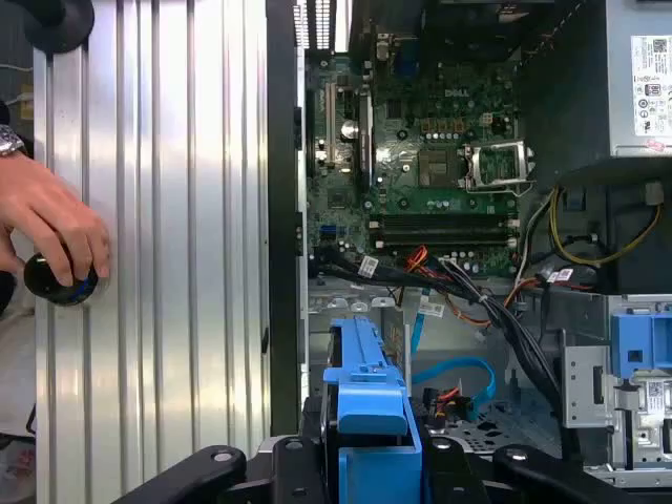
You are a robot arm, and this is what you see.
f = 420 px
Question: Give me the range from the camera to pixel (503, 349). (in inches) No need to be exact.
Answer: About 18 inches from the camera.

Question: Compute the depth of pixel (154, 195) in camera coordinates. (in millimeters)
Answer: Somewhere near 468 millimeters.

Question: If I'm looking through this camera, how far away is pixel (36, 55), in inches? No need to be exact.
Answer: It's about 19 inches away.

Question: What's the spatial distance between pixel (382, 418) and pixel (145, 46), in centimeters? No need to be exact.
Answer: approx 51 centimeters

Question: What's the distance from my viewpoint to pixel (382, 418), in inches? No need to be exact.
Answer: It's about 4 inches away.

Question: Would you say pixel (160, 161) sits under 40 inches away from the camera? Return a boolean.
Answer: True

